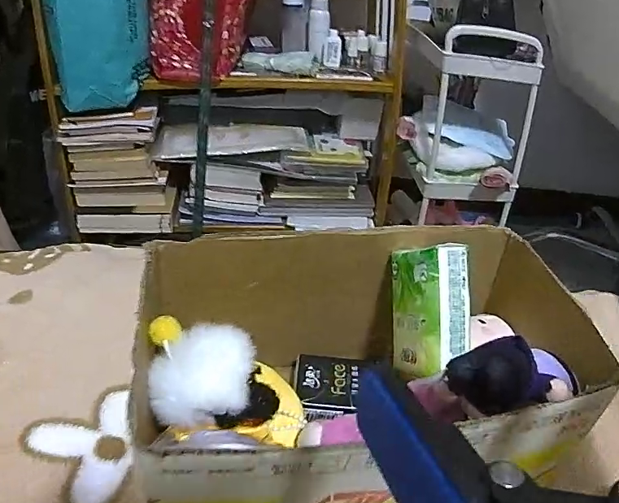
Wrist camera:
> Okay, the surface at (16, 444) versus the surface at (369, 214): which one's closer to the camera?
Measured from the camera, the closer of the surface at (16, 444) and the surface at (369, 214) is the surface at (16, 444).
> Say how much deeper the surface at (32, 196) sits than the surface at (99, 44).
Taking the surface at (99, 44) as the reference, the surface at (32, 196) is farther away by 226mm.
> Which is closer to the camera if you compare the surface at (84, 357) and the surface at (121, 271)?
The nearer to the camera, of the surface at (84, 357) and the surface at (121, 271), is the surface at (84, 357).
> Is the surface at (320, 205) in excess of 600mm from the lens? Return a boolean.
True
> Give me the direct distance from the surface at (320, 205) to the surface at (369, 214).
The segment joining the surface at (320, 205) and the surface at (369, 214) has a length of 112mm.
